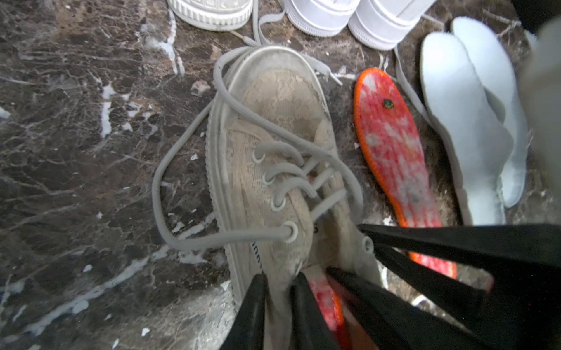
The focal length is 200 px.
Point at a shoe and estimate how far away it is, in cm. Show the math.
Location: (213, 15)
Endpoints: (177, 15), (250, 15)
Size in the image = 250 − 177 = 73 px
Real size ≈ 6.4 cm
Distance = focal length × real size ÷ size in the image = 200 × 6.4 ÷ 73 = 17.5 cm
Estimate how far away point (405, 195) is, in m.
0.192
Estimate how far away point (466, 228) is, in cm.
8.3
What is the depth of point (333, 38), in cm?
23.0
